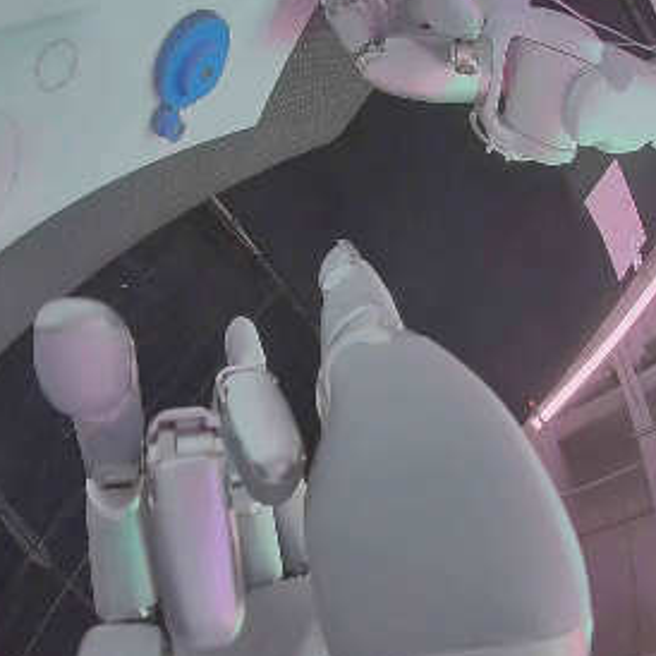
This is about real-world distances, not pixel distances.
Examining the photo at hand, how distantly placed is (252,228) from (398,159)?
49.9 cm

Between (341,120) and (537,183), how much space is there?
0.700 meters

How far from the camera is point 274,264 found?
1066 millimetres

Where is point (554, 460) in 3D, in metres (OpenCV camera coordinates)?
(1.870, 0.828, 2.153)

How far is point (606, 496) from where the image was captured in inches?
76.90

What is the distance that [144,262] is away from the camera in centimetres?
74.8

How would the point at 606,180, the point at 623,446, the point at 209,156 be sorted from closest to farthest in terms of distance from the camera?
the point at 209,156, the point at 606,180, the point at 623,446

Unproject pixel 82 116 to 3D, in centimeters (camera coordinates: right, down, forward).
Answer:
(-14.4, -10.5, 14.7)

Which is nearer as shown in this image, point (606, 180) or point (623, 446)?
point (606, 180)

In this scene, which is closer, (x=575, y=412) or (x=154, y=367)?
(x=154, y=367)

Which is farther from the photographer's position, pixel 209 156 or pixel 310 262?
pixel 310 262

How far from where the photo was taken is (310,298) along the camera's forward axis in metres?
1.073

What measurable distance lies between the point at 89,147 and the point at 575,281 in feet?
4.256

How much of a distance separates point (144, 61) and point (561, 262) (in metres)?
1.209

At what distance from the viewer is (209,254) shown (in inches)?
35.03

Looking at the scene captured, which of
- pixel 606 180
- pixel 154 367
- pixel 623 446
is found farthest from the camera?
pixel 623 446

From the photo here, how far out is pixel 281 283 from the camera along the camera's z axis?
1.055 m

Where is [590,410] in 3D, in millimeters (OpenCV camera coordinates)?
(2167, 481, 2086)

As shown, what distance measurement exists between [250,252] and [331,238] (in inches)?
10.20

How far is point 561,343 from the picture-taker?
3.307 feet

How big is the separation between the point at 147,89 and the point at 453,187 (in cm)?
94.9

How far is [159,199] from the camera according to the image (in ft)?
0.964

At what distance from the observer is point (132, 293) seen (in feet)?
2.328
